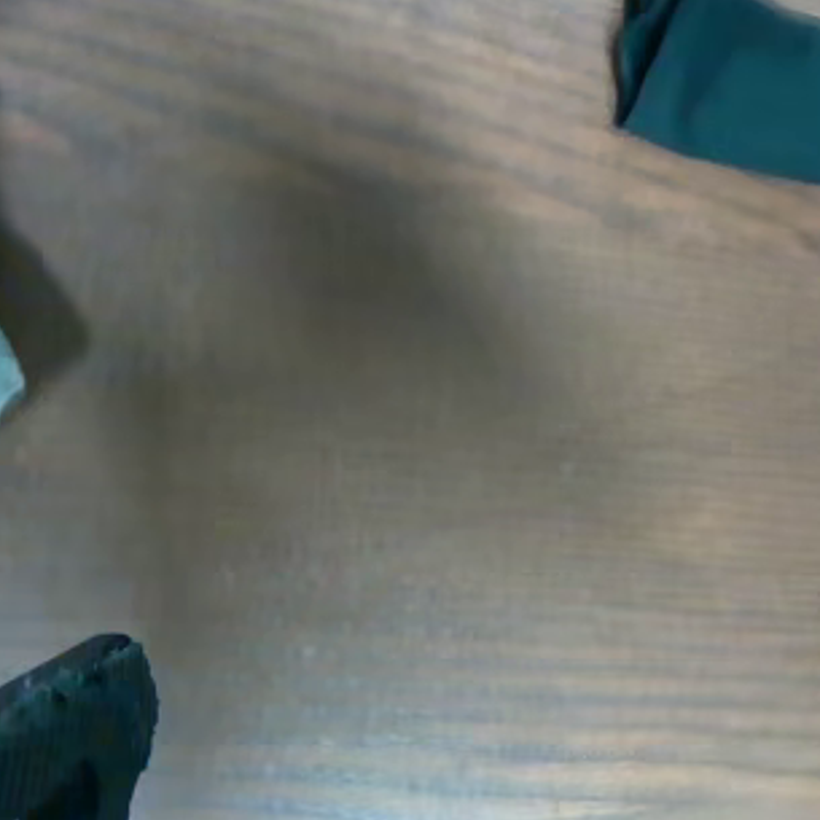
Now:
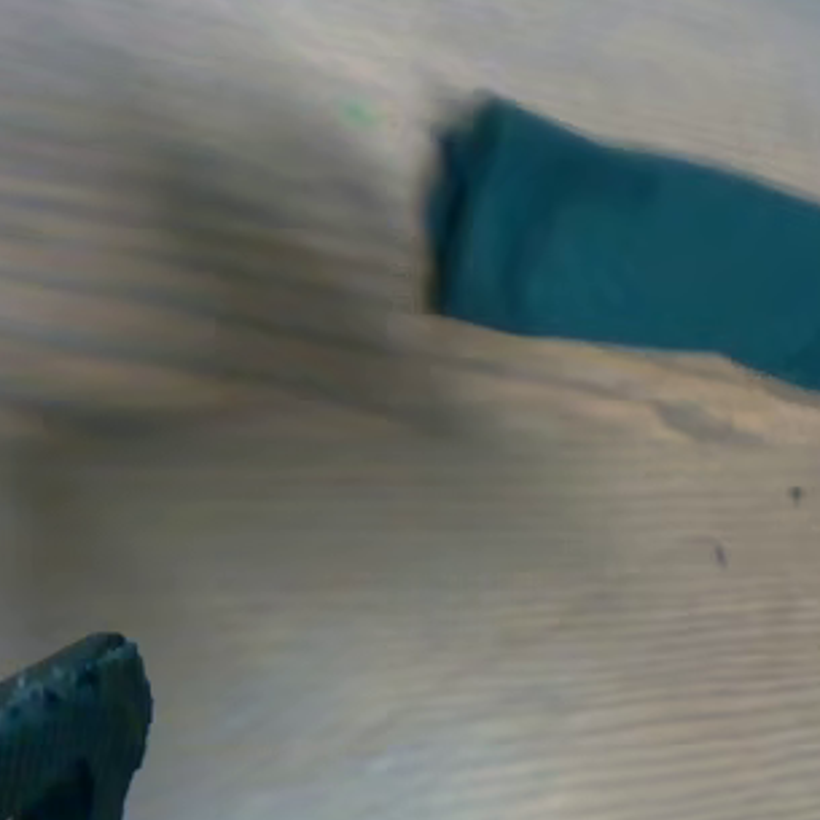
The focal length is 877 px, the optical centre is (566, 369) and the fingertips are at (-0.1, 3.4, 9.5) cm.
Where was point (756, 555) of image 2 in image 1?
out of view
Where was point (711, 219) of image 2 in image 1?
out of view
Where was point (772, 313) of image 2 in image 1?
out of view
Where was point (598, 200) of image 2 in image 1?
[762, 53]
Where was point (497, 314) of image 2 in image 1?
[669, 137]
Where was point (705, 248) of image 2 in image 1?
out of view
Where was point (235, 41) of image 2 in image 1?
out of view
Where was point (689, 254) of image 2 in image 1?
out of view
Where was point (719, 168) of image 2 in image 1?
out of view
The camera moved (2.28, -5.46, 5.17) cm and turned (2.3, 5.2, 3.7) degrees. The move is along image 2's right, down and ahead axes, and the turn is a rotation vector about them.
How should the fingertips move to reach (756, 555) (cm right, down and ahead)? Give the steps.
Same point in image 1: out of view, so can't triangulate
Depth by eye ≈ 27.4 cm
Right of the camera = (x - centre x) × depth / focal length = (756 - 566) × 27.4 / 877 = 5.9 cm
Down from the camera = (y - centre y) × depth / focal length = (555 - 369) × 27.4 / 877 = 5.8 cm
Offset = (right, down, depth) - fingertips = (5.9, 5.8, 27.4) - (-0.1, 3.4, 9.5) = (6.0, 2.4, 17.9) cm
Is that point where the fingertips would close? no
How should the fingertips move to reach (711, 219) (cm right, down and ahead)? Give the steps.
Same point in image 1: out of view, so can't triangulate
Depth by eye ≈ 29.7 cm
Right of the camera = (x - centre x) × depth / focal length = (711 - 566) × 29.7 / 877 = 4.9 cm
Down from the camera = (y - centre y) × depth / focal length = (219 - 369) × 29.7 / 877 = -5.1 cm
Offset = (right, down, depth) - fingertips = (4.9, -5.1, 29.7) - (-0.1, 3.4, 9.5) = (5.0, -8.5, 20.2) cm
Is that point where the fingertips would close? no
